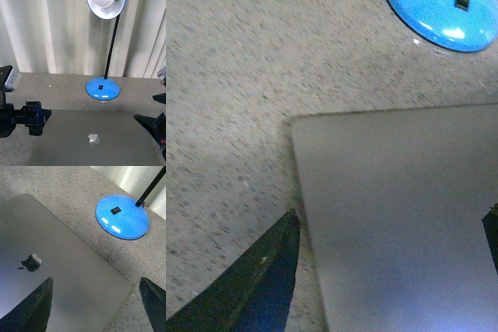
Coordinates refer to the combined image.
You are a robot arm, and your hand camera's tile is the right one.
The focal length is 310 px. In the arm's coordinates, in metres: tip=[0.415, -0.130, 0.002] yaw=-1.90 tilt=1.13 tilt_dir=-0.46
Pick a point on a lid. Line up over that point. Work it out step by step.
Lid: pixel (435, 4)
Spot straight below the gripper: (334, 271)
Error right in the image ≈ 0.070 m
Error up in the image ≈ 0.233 m
Image right, in the arm's axes = (cos(yaw), sin(yaw)) = (cos(-1.90), sin(-1.90)) = (-0.323, -0.946)
Image up, in the arm's axes = (-sin(yaw), cos(yaw)) = (0.946, -0.323)
Move = error right · image right + error up · image up = 0.070 · (-0.323, -0.946) + 0.233 · (0.946, -0.323) = (0.198, -0.141) m
New position = tip + move = (0.415, -0.130) + (0.198, -0.141) = (0.613, -0.271) m
Length of the move = √(0.198² + (-0.141)²) = 0.243 m
Already lined up (within 0.02 m)? 0.243 ≥ 0.02, so no
